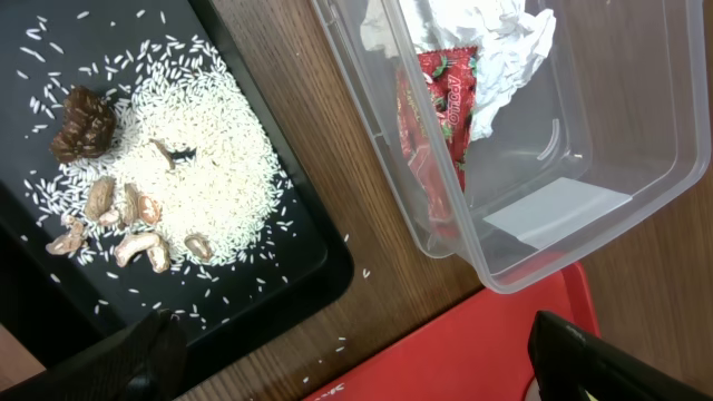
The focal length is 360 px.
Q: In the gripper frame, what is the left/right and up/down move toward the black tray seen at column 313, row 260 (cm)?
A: left: 3.4 cm; down: 9.2 cm
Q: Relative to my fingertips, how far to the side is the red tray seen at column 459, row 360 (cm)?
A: right: 9.7 cm
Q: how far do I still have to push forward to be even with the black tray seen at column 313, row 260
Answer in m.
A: 0.162 m
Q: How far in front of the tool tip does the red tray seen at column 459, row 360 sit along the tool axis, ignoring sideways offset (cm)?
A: 17.2 cm
